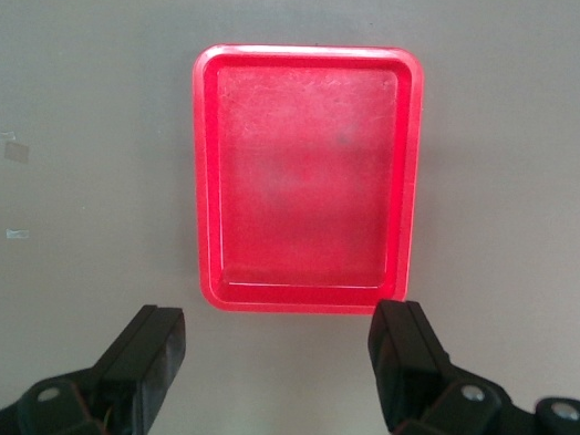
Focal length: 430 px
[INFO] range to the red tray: 20.9 inches
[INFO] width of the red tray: 10.4 inches
